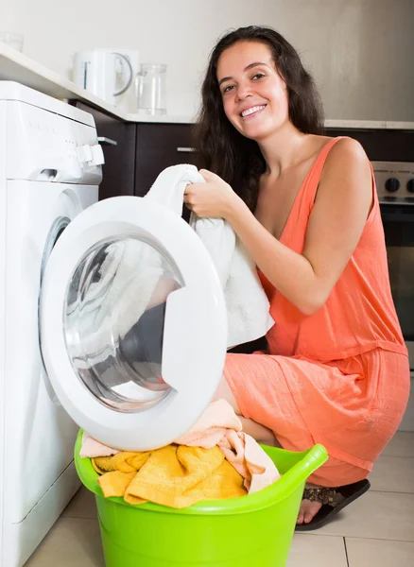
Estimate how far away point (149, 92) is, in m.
2.684
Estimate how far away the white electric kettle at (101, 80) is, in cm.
254.5
